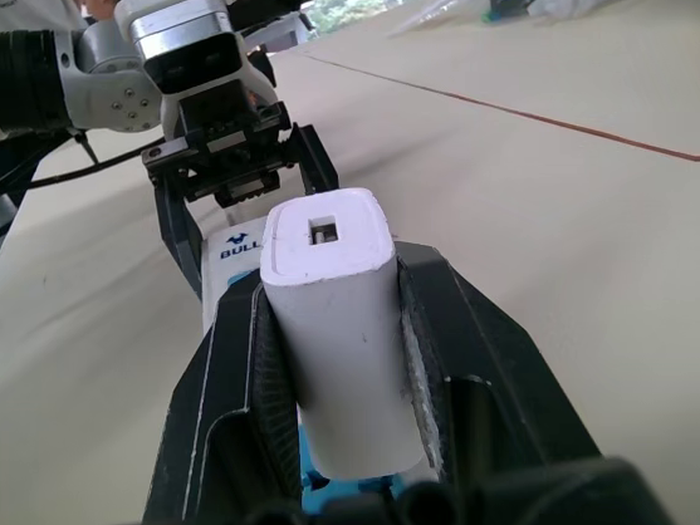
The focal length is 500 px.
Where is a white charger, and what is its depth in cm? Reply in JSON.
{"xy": [341, 328], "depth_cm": 8.0}
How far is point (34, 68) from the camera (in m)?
0.269
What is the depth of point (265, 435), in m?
0.065
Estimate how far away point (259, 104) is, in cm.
26.5
